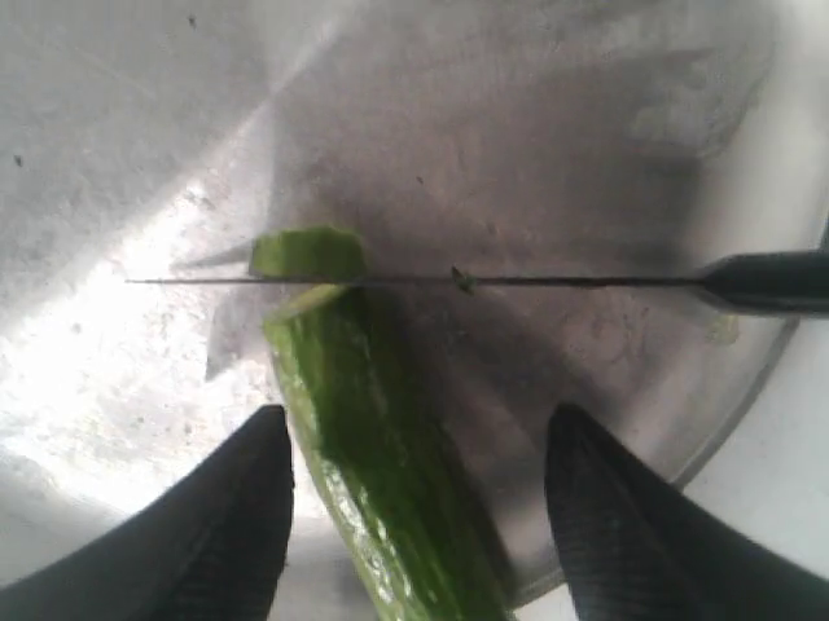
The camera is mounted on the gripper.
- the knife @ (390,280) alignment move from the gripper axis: left 7 millimetres / up 20 millimetres
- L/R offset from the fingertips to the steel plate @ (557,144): right 32 millimetres
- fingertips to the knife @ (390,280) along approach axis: 38 millimetres
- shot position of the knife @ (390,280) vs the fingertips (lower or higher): higher
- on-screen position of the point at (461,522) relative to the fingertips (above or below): below
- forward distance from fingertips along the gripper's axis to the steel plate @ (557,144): 47 millimetres
